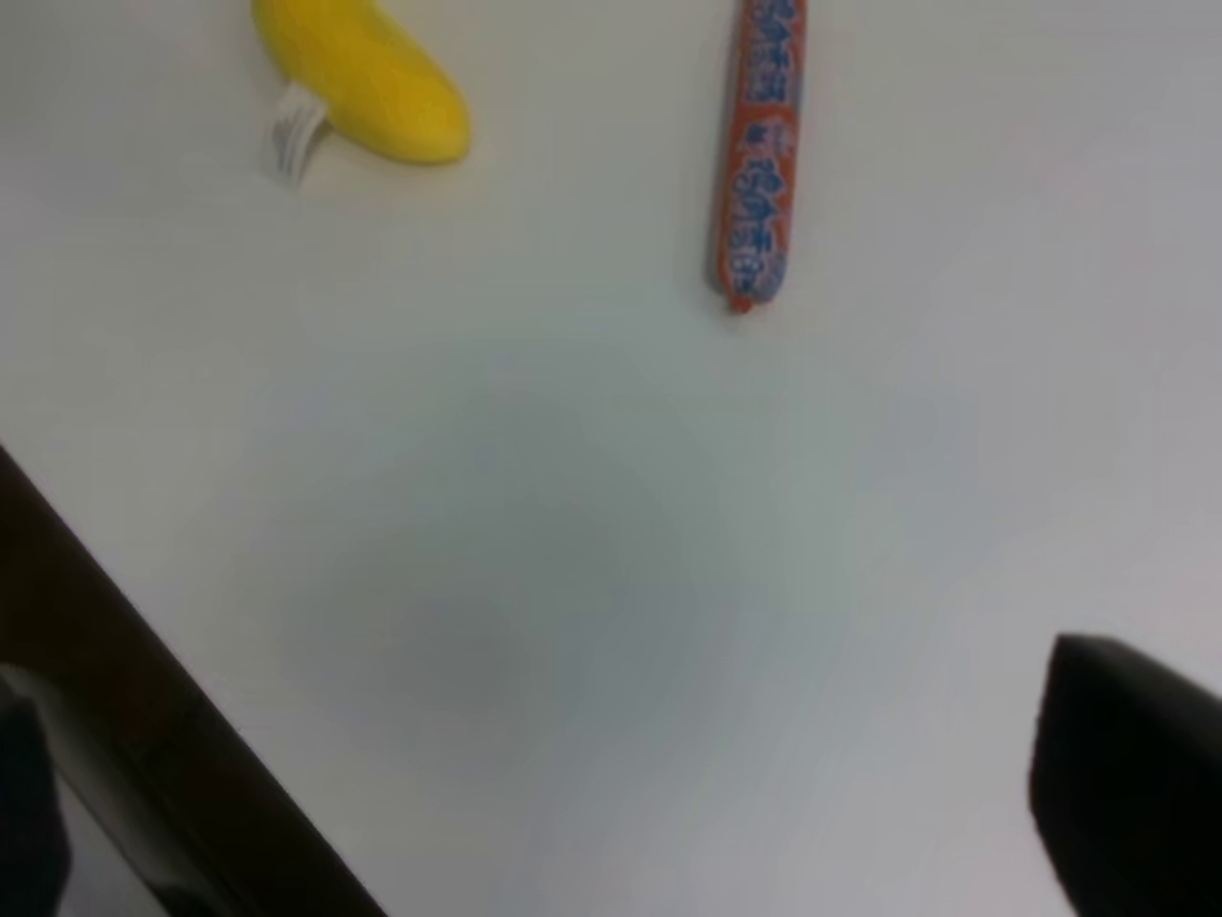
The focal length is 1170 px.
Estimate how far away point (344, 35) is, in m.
0.451
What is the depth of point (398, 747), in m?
0.361
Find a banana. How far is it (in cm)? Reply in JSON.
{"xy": [363, 77], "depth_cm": 44.9}
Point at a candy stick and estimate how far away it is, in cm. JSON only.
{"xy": [760, 153], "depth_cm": 43.3}
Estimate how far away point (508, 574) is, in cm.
38.6
